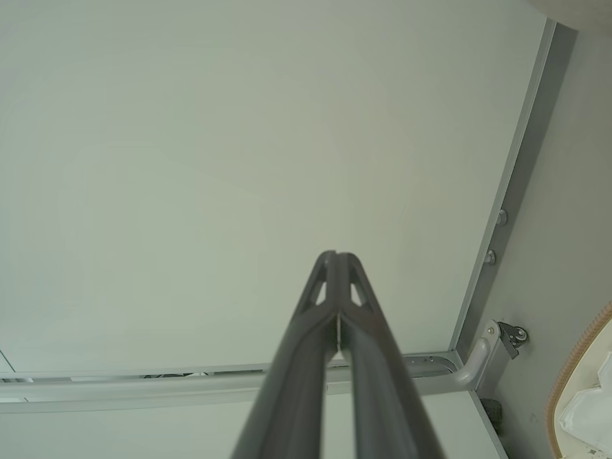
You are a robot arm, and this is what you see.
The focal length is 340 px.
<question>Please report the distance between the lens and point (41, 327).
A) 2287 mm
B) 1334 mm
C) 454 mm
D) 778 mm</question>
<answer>D</answer>
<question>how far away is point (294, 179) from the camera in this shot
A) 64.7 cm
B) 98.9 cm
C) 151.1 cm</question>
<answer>A</answer>
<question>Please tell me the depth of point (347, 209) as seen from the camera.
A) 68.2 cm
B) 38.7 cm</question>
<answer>A</answer>
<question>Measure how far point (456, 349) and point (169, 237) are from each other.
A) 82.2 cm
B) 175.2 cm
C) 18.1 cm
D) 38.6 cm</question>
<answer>A</answer>
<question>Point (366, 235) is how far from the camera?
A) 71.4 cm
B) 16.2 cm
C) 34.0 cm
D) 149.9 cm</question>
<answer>A</answer>
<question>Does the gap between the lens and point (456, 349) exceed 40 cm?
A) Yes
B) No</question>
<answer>A</answer>
